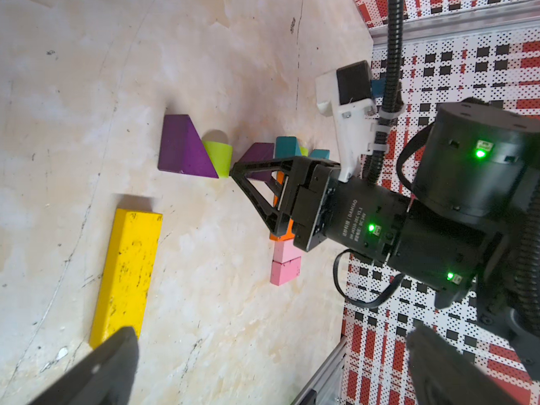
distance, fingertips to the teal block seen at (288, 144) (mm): 273
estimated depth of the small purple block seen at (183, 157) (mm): 209
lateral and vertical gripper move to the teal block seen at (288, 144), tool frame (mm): 21 right, then 28 down
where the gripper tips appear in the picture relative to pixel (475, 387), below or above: above
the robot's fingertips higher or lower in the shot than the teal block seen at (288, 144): lower
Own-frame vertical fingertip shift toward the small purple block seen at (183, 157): up
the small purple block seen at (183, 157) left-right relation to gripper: left
